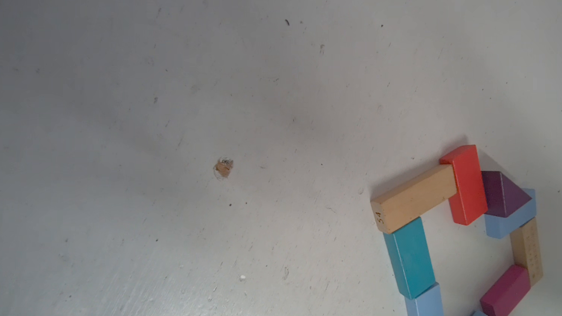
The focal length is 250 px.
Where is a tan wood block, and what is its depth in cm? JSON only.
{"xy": [430, 188], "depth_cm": 20.8}
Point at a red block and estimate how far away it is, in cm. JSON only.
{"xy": [468, 203], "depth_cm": 22.8}
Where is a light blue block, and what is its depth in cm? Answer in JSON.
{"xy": [498, 226], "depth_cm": 25.3}
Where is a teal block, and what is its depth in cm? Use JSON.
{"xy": [405, 242], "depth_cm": 20.4}
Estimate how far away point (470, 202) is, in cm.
22.9
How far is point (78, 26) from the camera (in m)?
0.120
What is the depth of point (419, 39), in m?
0.205
